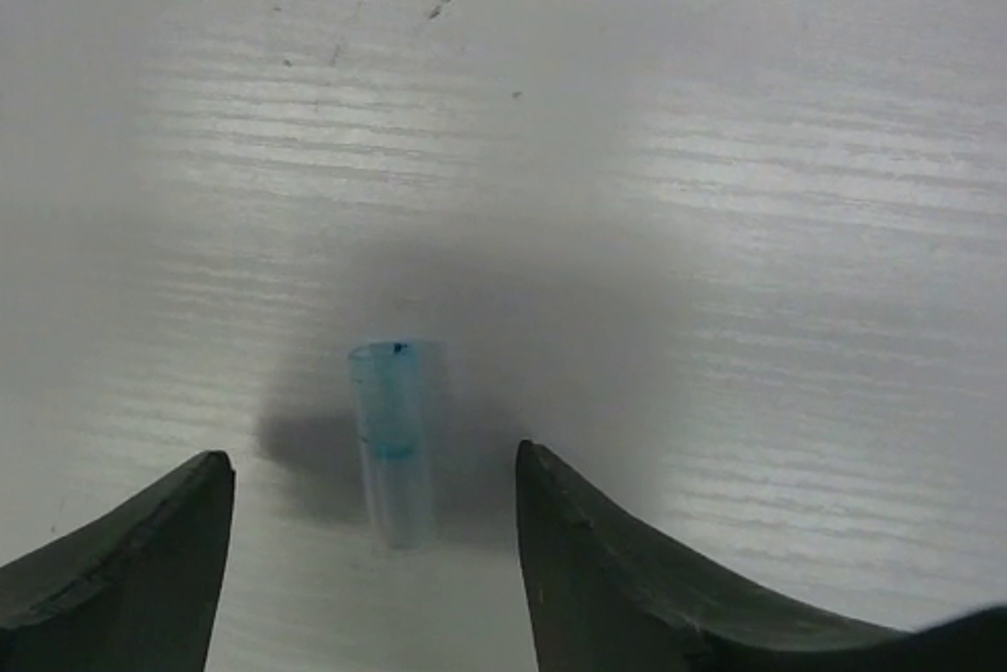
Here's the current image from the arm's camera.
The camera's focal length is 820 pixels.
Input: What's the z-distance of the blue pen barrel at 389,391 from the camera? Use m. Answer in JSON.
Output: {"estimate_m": 0.154}
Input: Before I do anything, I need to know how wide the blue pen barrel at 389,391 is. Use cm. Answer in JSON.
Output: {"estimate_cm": 1.3}
